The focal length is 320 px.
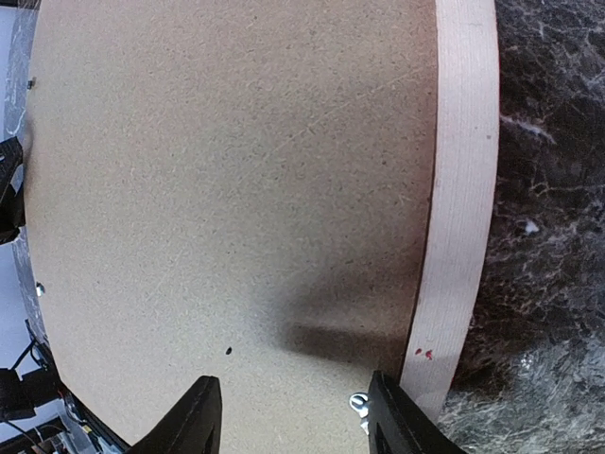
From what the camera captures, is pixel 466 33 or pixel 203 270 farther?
pixel 203 270

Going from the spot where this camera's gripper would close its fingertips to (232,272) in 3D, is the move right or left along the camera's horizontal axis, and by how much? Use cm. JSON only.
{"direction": "left", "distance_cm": 2.3}

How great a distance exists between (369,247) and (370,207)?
12 mm

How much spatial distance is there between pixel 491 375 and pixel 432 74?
0.098 meters

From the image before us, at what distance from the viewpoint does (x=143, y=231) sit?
141 millimetres

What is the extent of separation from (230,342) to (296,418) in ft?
0.138

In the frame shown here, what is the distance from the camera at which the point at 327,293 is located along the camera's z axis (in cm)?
10.1

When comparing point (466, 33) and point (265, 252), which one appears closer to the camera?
point (466, 33)

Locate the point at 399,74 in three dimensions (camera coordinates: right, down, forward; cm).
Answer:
(3.0, -4.3, 8.1)

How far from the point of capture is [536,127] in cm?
7.2

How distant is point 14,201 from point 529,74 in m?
0.363

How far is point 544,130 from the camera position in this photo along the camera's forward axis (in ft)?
0.232

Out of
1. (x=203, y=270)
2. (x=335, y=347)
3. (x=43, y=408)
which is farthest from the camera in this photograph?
(x=43, y=408)

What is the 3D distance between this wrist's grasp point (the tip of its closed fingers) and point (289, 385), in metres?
0.023

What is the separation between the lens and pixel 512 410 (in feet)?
0.278

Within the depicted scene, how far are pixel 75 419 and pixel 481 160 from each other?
63.4 centimetres

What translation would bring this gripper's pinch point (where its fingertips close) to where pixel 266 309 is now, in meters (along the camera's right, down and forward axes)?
(-0.010, -0.023, 0.019)

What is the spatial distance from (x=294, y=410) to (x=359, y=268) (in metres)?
0.068

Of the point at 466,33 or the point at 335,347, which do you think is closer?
the point at 466,33

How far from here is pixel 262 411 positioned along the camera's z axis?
0.410 ft

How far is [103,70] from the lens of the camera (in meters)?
0.143

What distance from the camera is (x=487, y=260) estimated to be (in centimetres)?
8.6

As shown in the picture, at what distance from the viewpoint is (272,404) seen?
12.1cm

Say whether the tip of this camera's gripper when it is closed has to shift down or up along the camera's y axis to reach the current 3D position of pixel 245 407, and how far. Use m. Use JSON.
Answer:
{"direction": "down", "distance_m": 0.029}

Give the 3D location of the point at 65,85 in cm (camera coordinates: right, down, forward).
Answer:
(-15.9, -9.9, 17.2)

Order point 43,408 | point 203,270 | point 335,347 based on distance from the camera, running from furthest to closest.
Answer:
point 43,408 > point 203,270 > point 335,347

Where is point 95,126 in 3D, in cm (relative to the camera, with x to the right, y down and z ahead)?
(-11.2, -5.7, 15.3)
